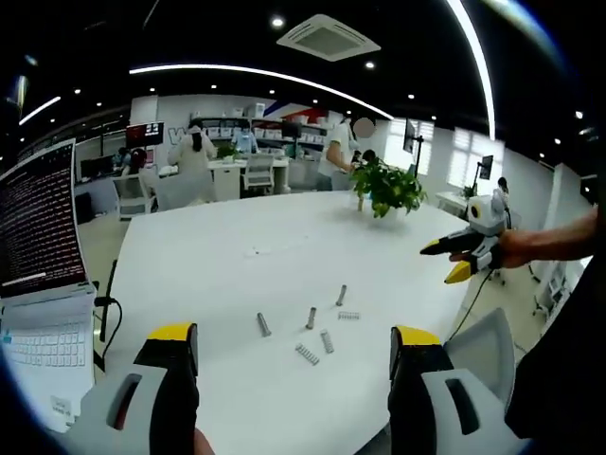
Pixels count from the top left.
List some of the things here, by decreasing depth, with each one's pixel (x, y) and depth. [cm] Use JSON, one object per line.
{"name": "black computer monitor", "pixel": [290, 129], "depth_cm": 394.5}
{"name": "green potted plant", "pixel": [223, 151], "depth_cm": 330.3}
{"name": "gray chair", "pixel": [258, 172], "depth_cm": 307.7}
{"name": "white desk", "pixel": [452, 202], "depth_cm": 254.8}
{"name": "gray chair", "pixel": [176, 191], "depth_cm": 109.1}
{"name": "green potted plant", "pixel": [387, 187], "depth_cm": 83.2}
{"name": "white desk", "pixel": [294, 301], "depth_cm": 46.4}
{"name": "metal spring", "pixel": [348, 316], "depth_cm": 42.6}
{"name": "metal spring", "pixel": [325, 336], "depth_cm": 37.5}
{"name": "metal spring", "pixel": [300, 349], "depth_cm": 34.3}

